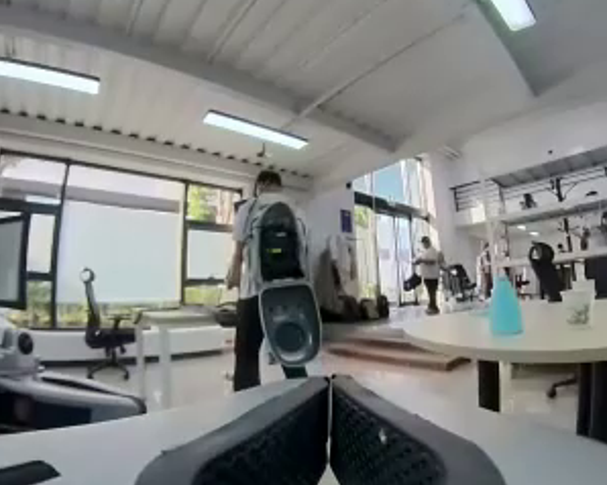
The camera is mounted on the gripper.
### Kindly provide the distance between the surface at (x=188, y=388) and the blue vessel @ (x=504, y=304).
2.92 m.

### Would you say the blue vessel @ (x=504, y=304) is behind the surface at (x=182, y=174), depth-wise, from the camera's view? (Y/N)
N.

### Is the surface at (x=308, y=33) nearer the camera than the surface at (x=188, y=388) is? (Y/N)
Y.

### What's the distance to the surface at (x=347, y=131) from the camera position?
3.52 m.

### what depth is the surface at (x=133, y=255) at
4.02 m.

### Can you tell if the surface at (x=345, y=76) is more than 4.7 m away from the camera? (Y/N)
N.

